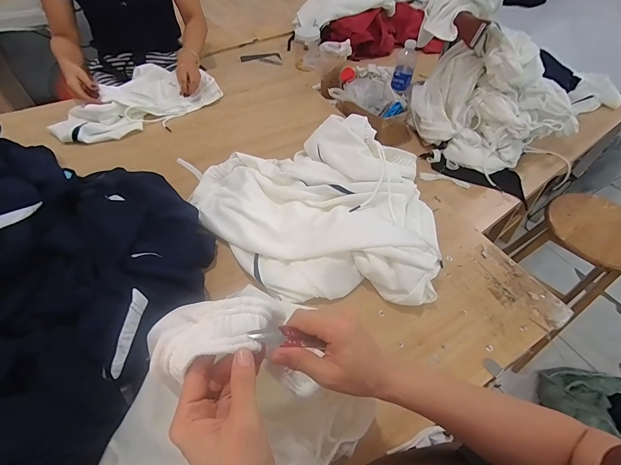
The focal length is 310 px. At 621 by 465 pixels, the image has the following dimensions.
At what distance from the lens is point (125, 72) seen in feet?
3.465

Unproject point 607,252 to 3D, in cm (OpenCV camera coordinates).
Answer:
(79.5, 5.3, 84.2)

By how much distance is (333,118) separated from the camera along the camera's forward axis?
0.723 m

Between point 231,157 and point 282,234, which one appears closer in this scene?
point 282,234

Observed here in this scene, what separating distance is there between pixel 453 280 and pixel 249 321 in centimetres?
46.1

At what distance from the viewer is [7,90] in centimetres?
159.7

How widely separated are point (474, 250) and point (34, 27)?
189.7cm

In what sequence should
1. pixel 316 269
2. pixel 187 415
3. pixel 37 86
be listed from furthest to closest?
pixel 37 86 → pixel 316 269 → pixel 187 415

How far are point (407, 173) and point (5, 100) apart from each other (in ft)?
6.314

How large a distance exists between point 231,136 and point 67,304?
1.851 ft

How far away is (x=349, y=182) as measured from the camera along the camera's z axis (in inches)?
26.31

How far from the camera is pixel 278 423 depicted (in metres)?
0.394

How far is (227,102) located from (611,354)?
1.774 metres

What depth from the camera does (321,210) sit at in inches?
26.37

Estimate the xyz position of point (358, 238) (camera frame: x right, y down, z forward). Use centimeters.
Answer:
(9.1, 1.1, 58.9)

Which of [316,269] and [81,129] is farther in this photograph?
[81,129]

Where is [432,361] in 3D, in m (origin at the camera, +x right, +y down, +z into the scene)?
(0.199, 0.211, 0.513)

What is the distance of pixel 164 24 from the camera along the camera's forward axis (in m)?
1.066

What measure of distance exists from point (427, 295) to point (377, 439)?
0.784 feet

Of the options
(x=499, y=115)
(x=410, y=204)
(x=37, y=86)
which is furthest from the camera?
(x=37, y=86)

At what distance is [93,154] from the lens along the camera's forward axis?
79.4 centimetres

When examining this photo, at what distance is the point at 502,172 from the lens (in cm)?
84.7

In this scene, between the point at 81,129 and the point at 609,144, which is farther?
the point at 609,144
